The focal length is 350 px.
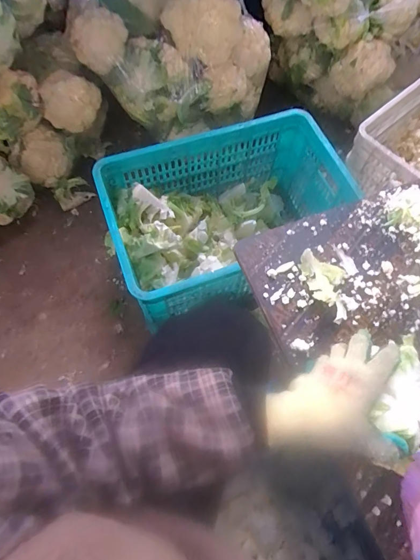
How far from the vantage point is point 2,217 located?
104.2cm

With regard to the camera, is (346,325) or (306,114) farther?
(306,114)

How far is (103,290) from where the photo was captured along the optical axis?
3.134ft

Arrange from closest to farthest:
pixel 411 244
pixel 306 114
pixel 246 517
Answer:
pixel 411 244
pixel 246 517
pixel 306 114

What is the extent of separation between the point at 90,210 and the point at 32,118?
1.015ft

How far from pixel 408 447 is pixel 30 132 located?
1.212 metres

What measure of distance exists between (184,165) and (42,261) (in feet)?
1.674

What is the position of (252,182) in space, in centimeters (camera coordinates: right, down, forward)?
(12.1, -28.1, 100.9)

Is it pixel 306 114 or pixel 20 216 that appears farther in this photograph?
pixel 20 216

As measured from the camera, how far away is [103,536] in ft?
0.770

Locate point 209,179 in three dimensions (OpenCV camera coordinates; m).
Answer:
(-0.001, -0.273, 0.954)

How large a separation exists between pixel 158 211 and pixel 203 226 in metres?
0.119

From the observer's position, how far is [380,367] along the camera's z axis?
0.379 m

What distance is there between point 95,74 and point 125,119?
0.161 meters

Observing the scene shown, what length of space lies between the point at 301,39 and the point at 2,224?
1.036m

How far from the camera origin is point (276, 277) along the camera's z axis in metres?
0.558

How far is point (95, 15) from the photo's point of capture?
97.6 centimetres

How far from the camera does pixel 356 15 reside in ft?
2.895

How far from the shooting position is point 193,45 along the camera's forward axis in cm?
86.8

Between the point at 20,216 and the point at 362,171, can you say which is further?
the point at 20,216

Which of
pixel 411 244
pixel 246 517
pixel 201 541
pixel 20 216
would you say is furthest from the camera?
pixel 20 216

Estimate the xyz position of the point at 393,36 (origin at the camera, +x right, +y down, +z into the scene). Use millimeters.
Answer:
(509, -677, 975)

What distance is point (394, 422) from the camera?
37.2 cm
